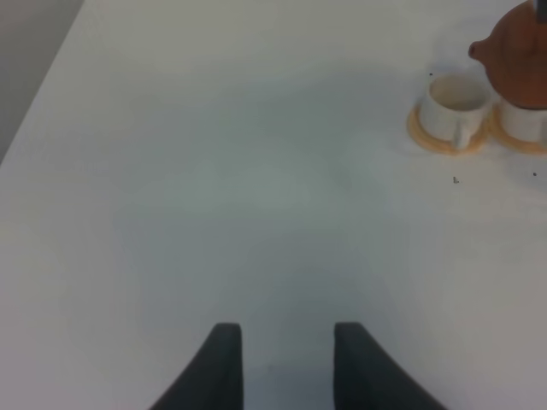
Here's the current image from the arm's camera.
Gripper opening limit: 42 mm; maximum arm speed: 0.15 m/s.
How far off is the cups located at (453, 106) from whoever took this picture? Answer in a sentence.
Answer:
From where the picture was taken, the cups located at (453, 106) is about 41.4 cm away.
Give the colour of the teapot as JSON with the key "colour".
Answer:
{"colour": "brown"}
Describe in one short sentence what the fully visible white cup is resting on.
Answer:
The white cup is on a round, light orange-tan saucer.
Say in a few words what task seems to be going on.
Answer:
Handling a tea set
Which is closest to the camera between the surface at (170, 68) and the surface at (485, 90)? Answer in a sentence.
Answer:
Between the surface at (170, 68) and the surface at (485, 90), the one that comes first in depth is the surface at (485, 90).
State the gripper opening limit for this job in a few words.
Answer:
42 mm
